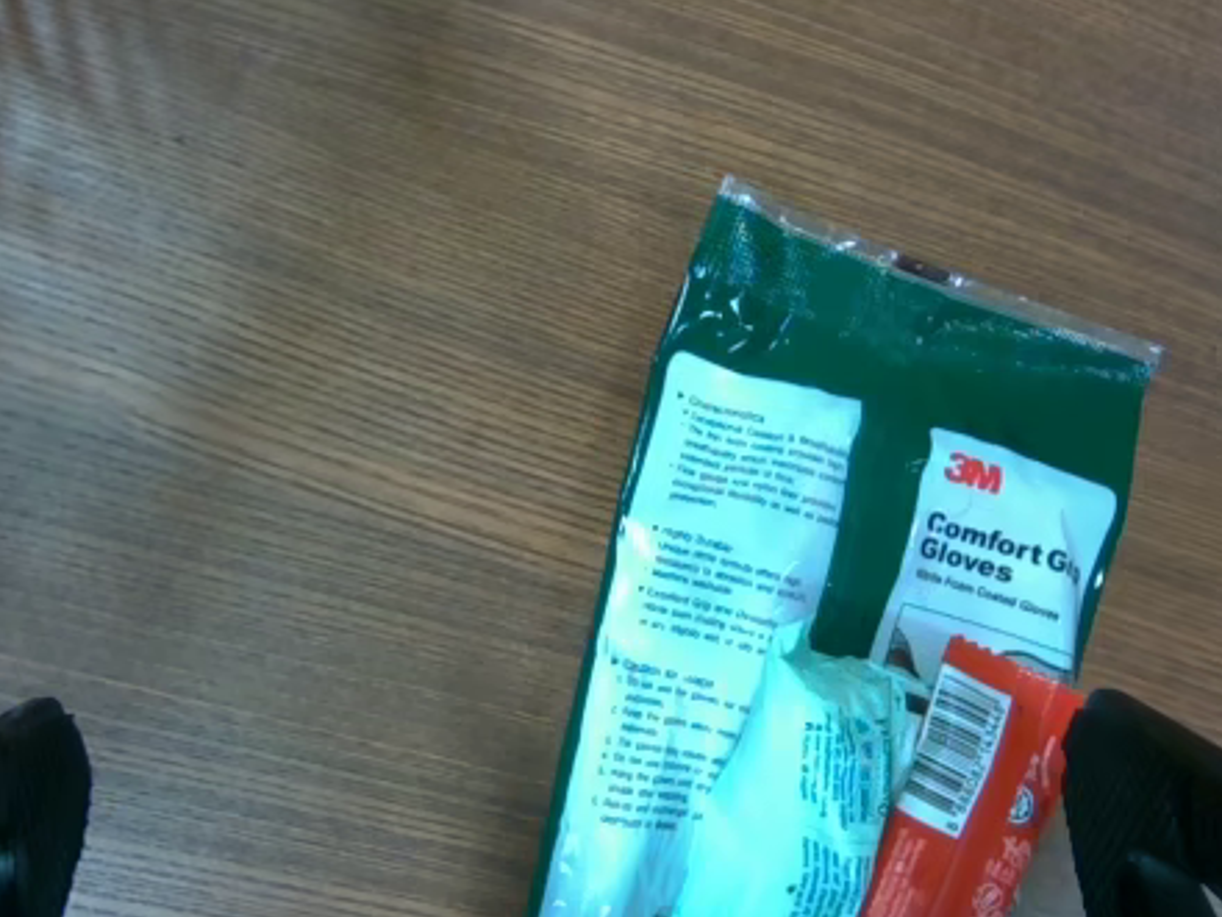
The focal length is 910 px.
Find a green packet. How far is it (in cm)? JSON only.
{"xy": [876, 493], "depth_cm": 23.0}
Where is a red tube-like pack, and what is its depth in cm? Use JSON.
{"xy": [987, 776], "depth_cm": 18.8}
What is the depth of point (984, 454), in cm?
23.6
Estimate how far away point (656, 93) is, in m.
0.248
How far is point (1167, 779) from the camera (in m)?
0.076
